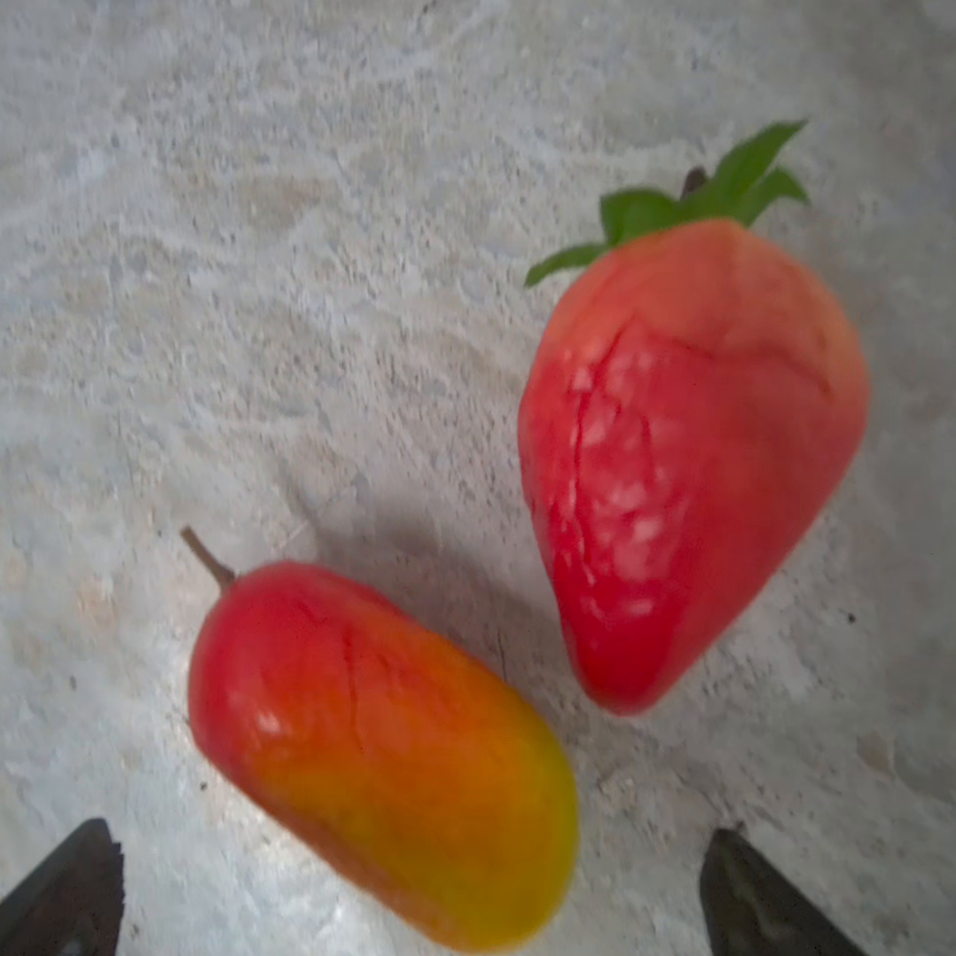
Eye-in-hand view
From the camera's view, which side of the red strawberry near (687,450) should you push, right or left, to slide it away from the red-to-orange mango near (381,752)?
Left.
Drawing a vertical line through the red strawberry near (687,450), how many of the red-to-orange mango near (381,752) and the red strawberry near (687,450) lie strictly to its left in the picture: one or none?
One.
